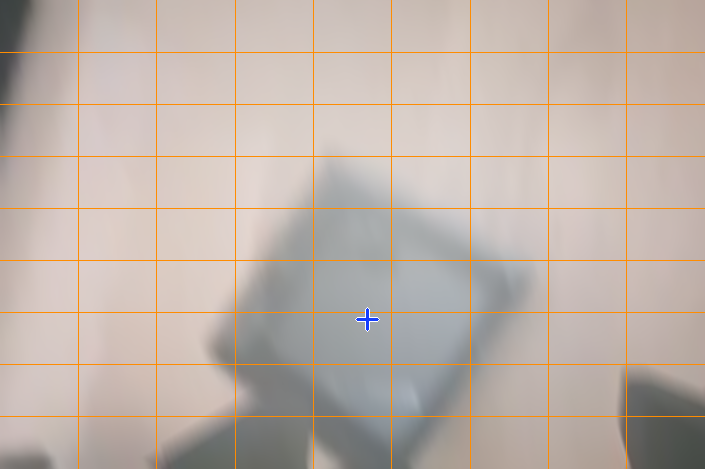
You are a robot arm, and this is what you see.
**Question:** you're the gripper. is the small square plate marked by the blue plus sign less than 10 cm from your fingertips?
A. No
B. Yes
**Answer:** B. Yes

